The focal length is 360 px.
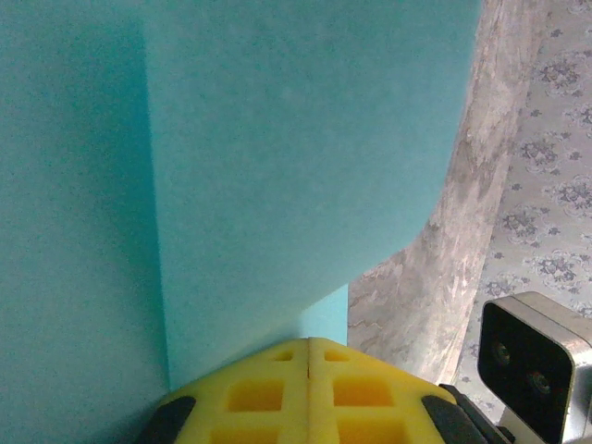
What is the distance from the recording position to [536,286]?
0.575 m

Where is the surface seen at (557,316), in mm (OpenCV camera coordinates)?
(96, 35, 134)

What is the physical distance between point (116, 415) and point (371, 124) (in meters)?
0.077

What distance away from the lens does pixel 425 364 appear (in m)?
0.306

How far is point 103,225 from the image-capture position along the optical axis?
4.6 centimetres

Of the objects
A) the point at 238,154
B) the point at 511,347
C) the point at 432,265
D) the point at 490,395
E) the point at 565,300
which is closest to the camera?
the point at 238,154

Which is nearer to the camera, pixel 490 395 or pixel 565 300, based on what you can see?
pixel 565 300

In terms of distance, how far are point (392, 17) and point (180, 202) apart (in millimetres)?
64

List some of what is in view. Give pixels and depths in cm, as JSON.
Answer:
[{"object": "paper", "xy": [277, 166], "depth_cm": 6.8}]

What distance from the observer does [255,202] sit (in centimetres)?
6.6

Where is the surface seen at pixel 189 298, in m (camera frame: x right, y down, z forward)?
(-0.019, 0.013, 0.061)

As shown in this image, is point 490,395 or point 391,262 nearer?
point 391,262

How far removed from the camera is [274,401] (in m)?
0.071

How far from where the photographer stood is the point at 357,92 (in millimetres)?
79

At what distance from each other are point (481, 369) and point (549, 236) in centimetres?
50.7

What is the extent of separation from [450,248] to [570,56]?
18.17 inches

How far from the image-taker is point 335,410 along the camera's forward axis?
5.9 cm

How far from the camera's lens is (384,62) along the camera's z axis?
0.084 m
